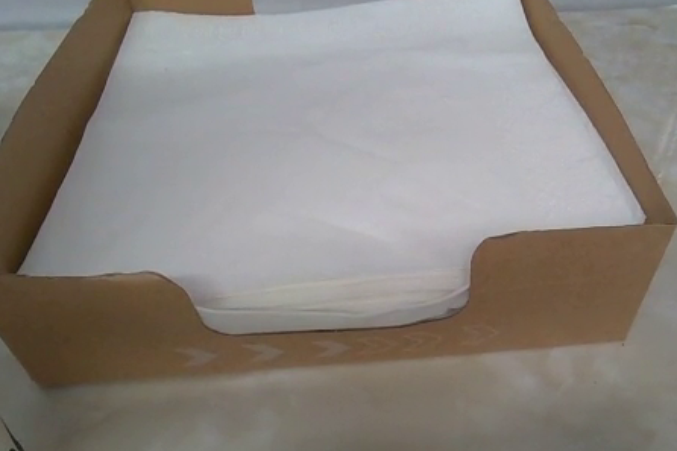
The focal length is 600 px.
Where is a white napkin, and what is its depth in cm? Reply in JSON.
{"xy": [311, 167], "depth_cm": 21.2}
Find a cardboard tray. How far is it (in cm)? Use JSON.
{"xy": [554, 286], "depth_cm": 18.7}
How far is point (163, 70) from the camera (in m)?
0.259
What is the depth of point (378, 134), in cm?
22.7
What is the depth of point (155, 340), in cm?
18.1
